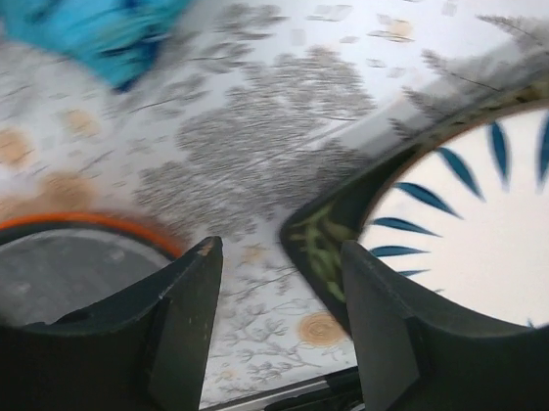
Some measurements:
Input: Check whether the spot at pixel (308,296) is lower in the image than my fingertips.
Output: yes
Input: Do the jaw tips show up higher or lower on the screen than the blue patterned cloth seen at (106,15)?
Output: lower
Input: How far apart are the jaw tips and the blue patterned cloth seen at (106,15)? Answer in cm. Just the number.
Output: 11.3
